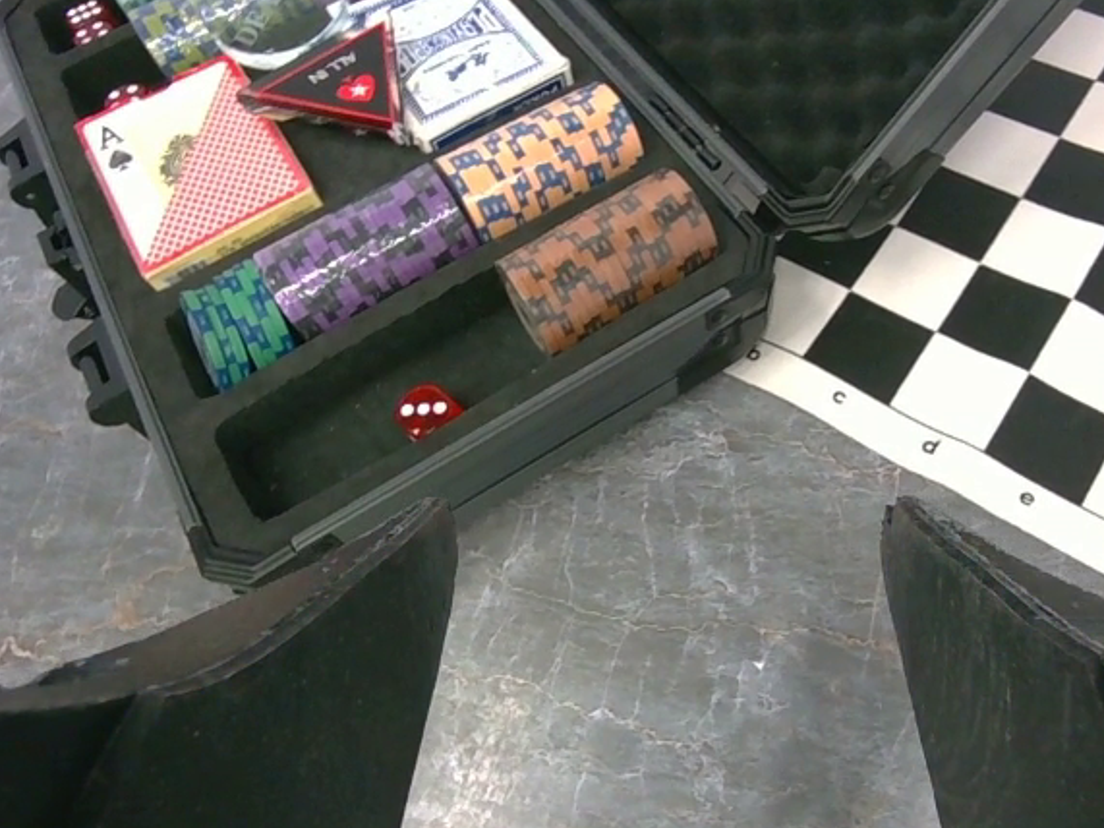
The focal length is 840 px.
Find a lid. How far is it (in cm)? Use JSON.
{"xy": [826, 57], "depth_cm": 29.6}
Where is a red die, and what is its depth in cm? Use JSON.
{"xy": [426, 407], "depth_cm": 27.0}
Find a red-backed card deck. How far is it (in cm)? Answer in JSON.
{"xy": [205, 182], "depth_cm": 30.2}
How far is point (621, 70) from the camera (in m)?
0.325
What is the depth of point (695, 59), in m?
0.324
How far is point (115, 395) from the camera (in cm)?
27.6
